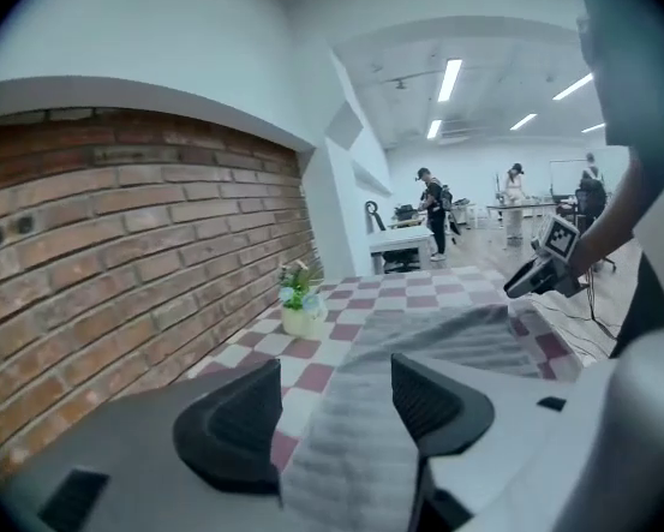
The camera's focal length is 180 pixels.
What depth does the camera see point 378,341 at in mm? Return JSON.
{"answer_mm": 359}

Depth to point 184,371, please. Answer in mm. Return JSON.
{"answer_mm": 348}

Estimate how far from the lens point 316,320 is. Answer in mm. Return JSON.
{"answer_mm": 451}

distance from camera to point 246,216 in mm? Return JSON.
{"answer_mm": 616}

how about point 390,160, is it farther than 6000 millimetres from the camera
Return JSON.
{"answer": false}

